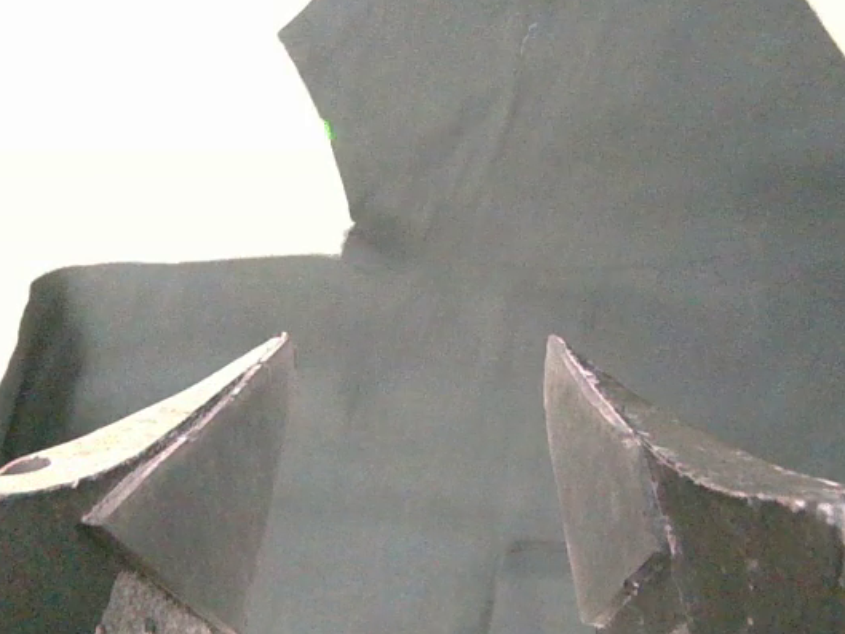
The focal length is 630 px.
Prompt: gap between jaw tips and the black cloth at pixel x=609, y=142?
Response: I estimate 144 millimeters.

